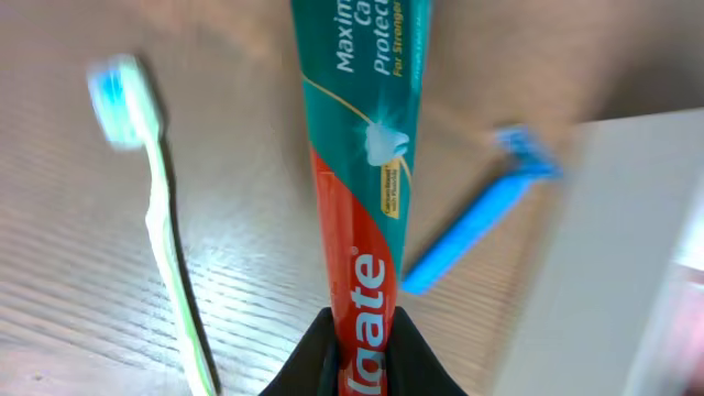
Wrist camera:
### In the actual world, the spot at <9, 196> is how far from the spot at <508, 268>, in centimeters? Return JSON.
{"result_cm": 28.3}

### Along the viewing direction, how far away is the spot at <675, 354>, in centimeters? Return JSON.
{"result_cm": 26.2}

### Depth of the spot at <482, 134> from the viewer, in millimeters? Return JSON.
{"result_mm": 219}

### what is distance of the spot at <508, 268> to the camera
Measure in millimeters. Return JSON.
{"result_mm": 232}

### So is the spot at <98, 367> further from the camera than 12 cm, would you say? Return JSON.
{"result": true}

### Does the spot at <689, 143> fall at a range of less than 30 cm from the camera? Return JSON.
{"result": true}

